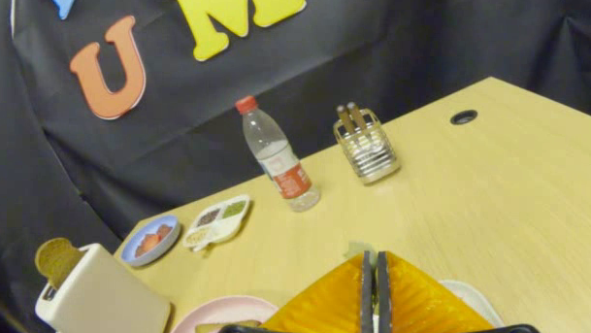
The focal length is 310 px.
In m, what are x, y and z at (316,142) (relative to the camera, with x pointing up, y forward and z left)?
(0.081, 0.915, -0.062)

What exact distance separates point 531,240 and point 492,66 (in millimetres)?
723

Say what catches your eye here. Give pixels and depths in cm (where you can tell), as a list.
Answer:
- wire holder (366, 147)
- blue dish (149, 241): 71.7 cm
- white tray (475, 298): 22.5 cm
- clear water bottle (279, 157)
- leafy greens (366, 249)
- small white divided dish (220, 220): 67.2 cm

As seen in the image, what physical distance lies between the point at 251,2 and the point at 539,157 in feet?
2.71

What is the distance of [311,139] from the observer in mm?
912

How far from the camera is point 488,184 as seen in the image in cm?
37.0

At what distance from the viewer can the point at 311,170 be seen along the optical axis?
76.0cm

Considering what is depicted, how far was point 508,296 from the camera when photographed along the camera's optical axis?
206 millimetres

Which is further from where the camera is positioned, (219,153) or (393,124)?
(219,153)

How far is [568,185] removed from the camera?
0.879 ft

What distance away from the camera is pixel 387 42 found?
0.77m

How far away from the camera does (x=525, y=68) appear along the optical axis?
2.228 ft

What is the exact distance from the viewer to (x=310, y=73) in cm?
83.0

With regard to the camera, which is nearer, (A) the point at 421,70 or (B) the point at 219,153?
(A) the point at 421,70

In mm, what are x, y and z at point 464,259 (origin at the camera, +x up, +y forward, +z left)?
(-121, 283, -166)

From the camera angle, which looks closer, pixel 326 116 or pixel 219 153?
pixel 326 116

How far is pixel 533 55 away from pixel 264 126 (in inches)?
30.72

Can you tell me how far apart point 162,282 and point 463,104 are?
32.82 inches
